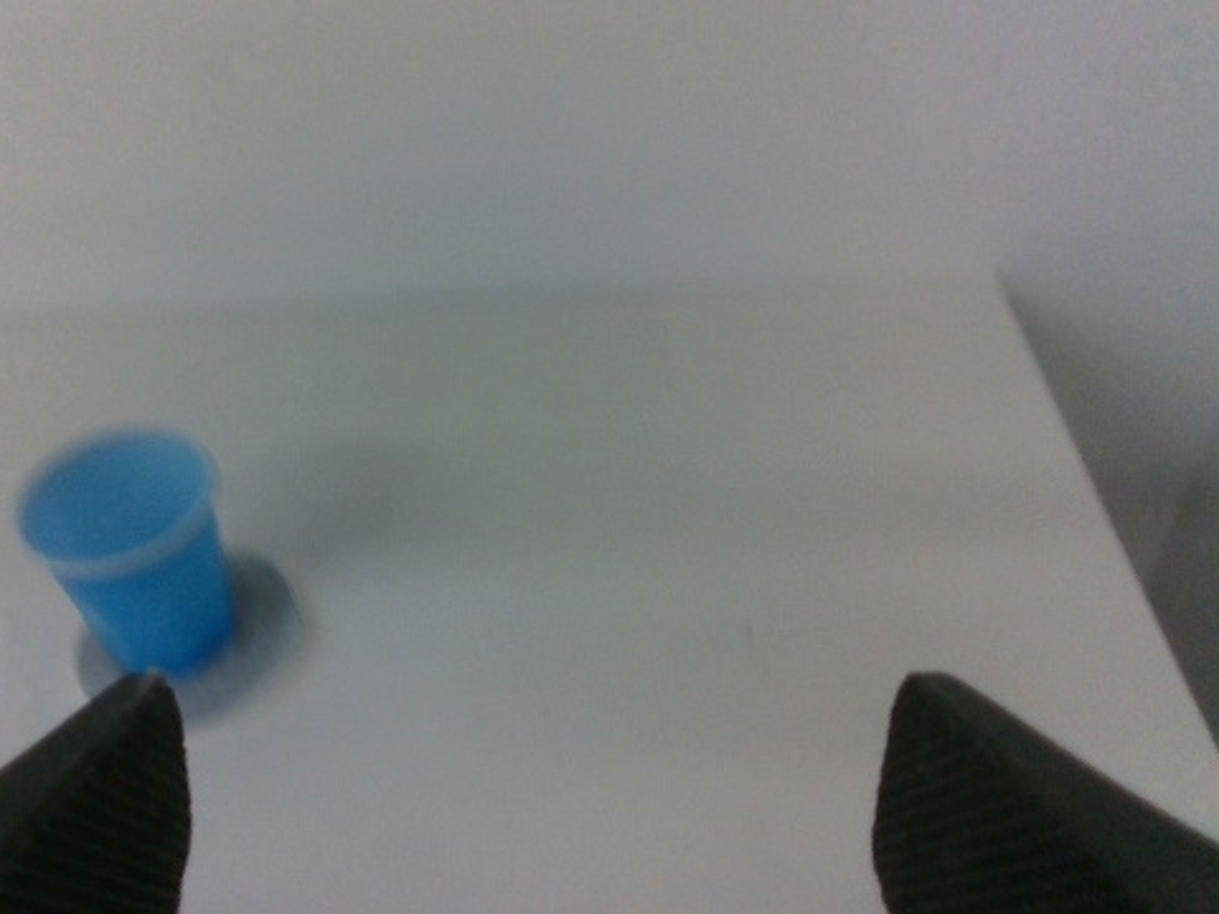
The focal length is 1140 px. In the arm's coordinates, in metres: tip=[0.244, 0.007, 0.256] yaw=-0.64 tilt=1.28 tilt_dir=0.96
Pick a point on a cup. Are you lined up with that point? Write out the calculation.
Cup: pixel (113, 516)
Going straight down, the gripper lands: below the image
Gap right in the image ≈ -0.153 m
Gap up in the image ≈ 0.248 m
Image right, in the arm's axes = (cos(yaw), sin(yaw)) = (cos(-0.64), sin(-0.64)) = (0.802, -0.597)
Image up, in the arm's axes = (-sin(yaw), cos(yaw)) = (0.597, 0.802)
Move = gap right × image right + gap up × image up = -0.153 × (0.802, -0.597) + 0.248 × (0.597, 0.802) = (0.025, 0.290) m
New position = tip + move = (0.244, 0.007) + (0.025, 0.290) = (0.269, 0.297) m
Distance to move = √(0.025² + 0.290²) = 0.291 m
Lined up (within 0.02 m)? 0.291 ≥ 0.02, so no
